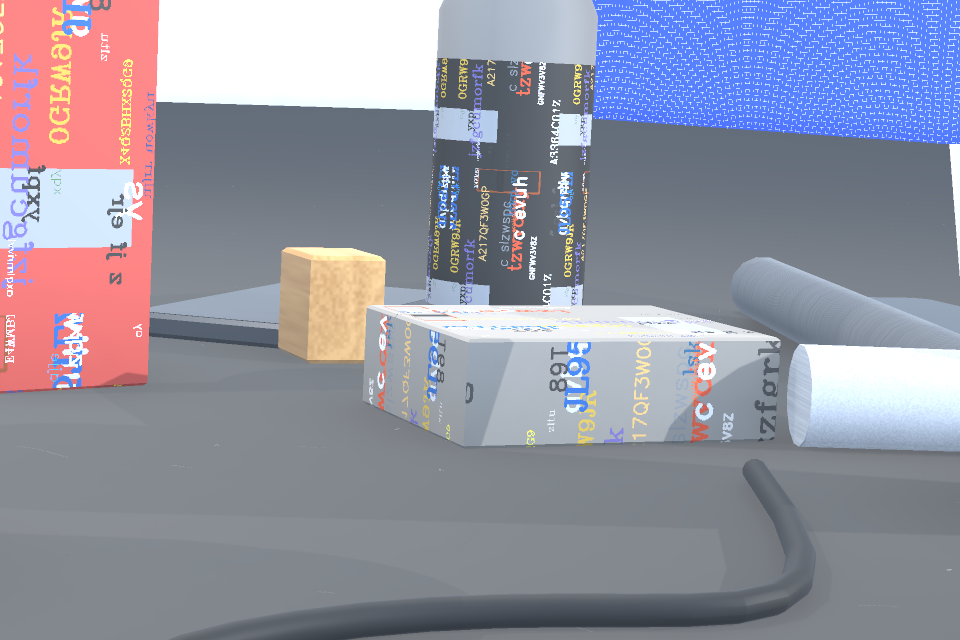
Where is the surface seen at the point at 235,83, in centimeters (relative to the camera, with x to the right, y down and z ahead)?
(-47.3, -45.7, 428.7)

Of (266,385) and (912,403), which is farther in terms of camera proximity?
(266,385)

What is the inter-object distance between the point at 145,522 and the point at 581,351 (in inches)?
5.90

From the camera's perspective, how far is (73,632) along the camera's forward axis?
0.361 meters

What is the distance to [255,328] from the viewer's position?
725mm

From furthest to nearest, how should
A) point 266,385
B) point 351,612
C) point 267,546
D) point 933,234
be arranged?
point 933,234 > point 266,385 > point 267,546 > point 351,612

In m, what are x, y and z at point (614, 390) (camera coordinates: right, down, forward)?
(0.034, 0.018, 0.566)

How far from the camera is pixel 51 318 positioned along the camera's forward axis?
0.610 metres

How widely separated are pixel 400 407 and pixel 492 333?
4.3cm

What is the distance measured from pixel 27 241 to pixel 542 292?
191mm

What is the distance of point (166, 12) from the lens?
417.0 centimetres

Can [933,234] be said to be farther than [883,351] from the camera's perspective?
Yes

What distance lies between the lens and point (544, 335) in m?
0.563

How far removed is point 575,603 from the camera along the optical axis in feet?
1.240

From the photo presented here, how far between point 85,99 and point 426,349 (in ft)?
0.399

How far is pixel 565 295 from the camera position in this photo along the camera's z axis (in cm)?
73.5

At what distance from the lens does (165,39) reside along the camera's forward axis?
4.176 m
